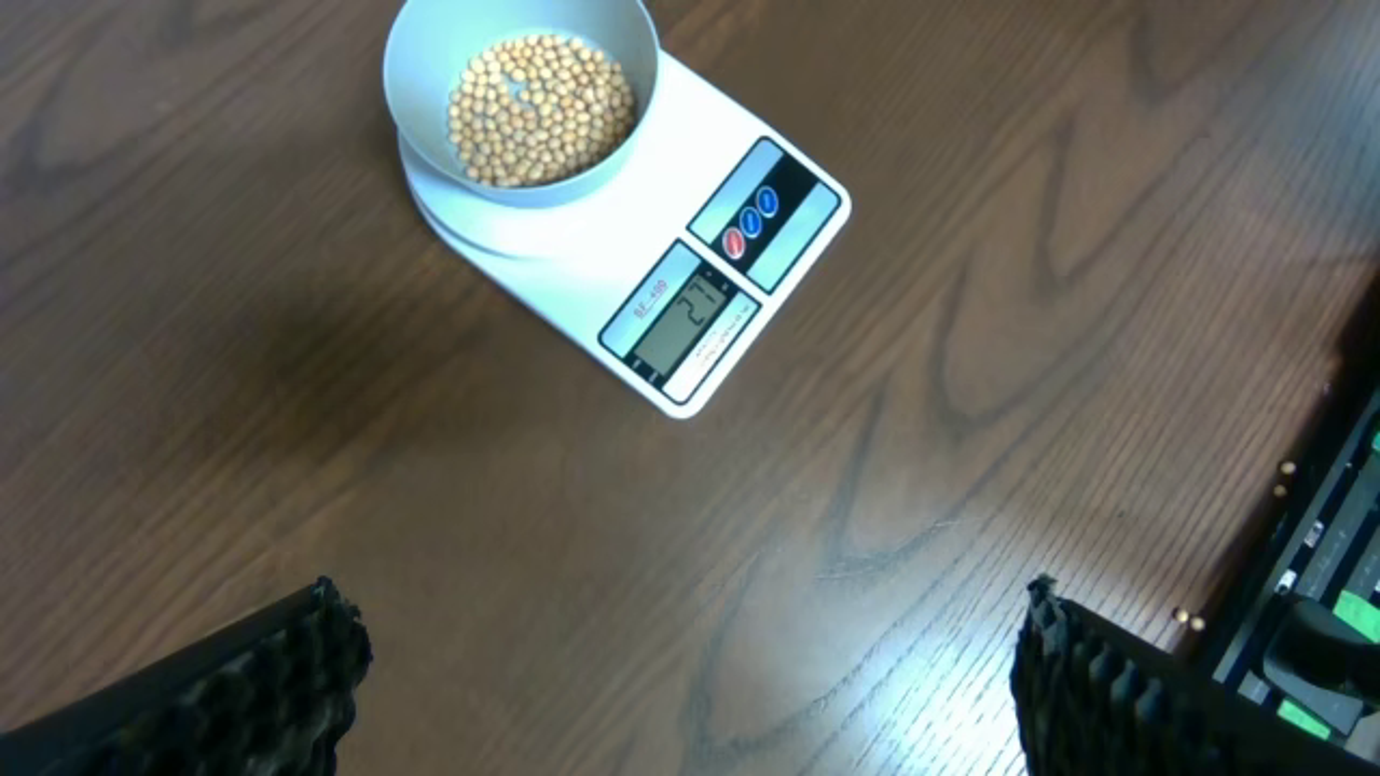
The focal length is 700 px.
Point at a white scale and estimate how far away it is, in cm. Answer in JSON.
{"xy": [658, 268], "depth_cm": 35.4}
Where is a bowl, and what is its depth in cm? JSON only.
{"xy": [419, 54], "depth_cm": 31.6}
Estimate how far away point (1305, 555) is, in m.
0.35
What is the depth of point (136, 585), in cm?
34.0
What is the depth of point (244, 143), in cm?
38.3
